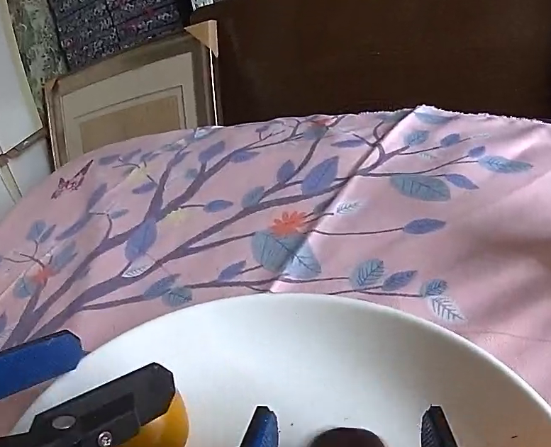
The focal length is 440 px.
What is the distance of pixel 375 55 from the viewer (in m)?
0.935

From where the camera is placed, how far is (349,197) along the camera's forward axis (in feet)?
1.041

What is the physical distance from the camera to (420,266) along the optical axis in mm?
243

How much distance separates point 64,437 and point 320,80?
1010 mm

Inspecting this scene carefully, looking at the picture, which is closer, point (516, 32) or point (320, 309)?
point (320, 309)

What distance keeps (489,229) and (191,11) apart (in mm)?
1087

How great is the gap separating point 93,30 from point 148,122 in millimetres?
454

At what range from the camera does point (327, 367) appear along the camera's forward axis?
0.181 m

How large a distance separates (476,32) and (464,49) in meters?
0.047

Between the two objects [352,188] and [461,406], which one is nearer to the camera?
[461,406]

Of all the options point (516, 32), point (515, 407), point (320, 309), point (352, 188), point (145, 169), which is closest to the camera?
point (515, 407)

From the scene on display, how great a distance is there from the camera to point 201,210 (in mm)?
363

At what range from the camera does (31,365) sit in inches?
6.31

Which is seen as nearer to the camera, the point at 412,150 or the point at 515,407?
the point at 515,407

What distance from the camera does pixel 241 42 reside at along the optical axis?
1.042 metres

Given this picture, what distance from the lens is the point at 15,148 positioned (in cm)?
125.5

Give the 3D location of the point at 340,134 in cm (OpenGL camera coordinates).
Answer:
(5.9, 8.5, -40.3)

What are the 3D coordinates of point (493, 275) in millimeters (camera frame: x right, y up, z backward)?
(122, -26, -224)

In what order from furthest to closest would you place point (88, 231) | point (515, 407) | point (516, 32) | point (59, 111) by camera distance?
1. point (59, 111)
2. point (516, 32)
3. point (88, 231)
4. point (515, 407)

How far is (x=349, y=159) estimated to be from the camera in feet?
1.185

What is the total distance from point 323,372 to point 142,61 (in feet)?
3.757

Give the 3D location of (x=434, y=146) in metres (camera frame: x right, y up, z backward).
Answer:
(0.134, 0.071, -0.359)

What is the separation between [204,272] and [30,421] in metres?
0.154
